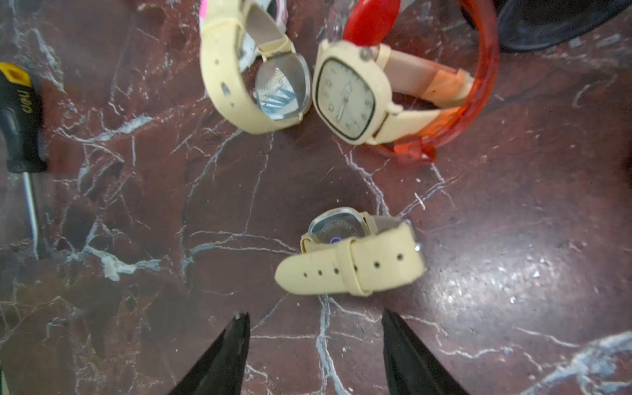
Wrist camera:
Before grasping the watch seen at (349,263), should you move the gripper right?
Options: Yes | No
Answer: Yes
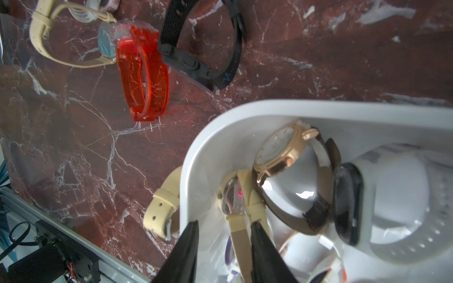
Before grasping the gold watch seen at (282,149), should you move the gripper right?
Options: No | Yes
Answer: Yes
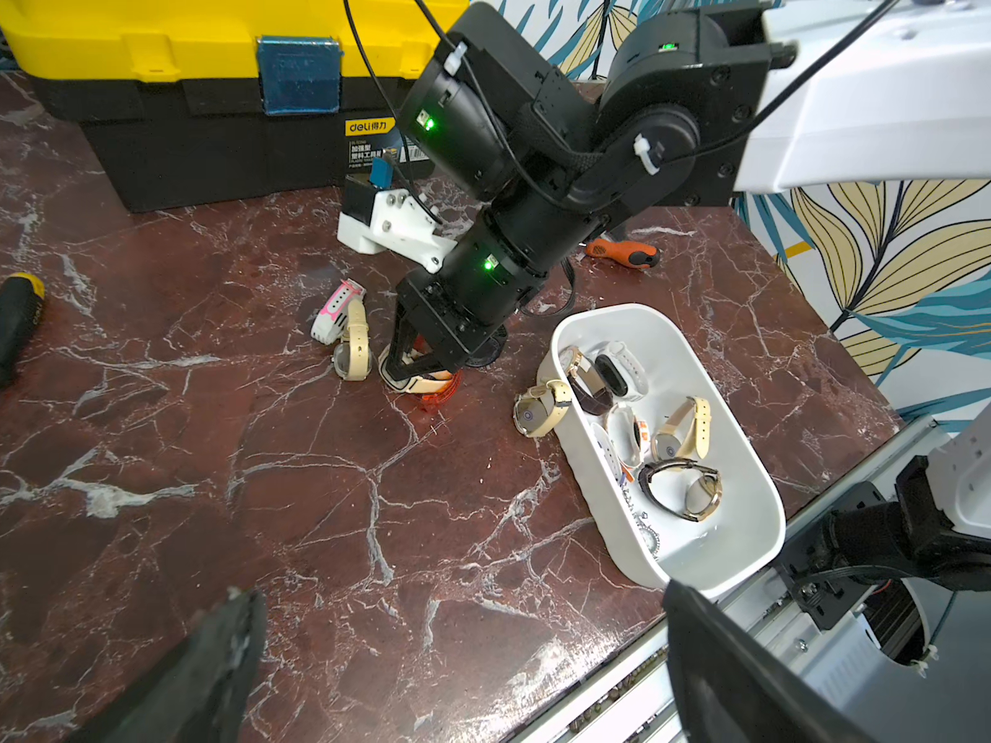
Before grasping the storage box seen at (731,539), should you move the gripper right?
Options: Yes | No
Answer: Yes
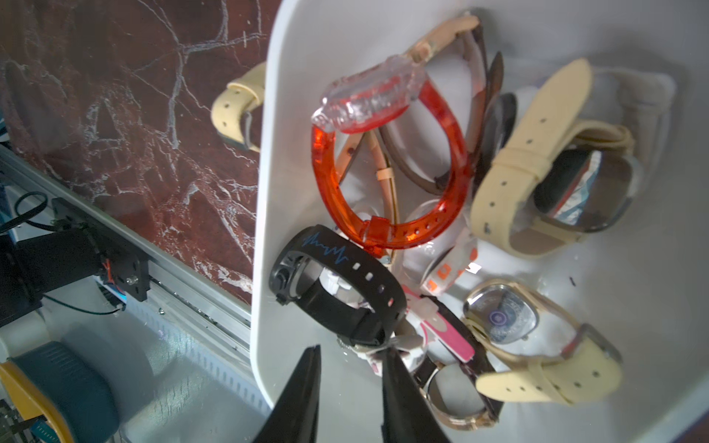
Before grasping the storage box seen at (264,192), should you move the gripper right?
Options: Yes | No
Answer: No
